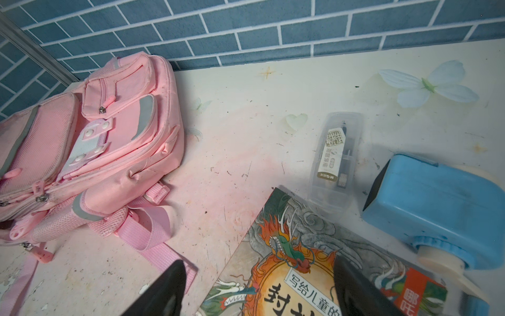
1. Moving the pink strap at column 146, row 241 away from the photo's centre by pushing: which side is the pusher on, left or right?
right
2. Suppose you trimmed away the right half of the picture. Would most of the pink strap at column 146, row 241 remain?
yes
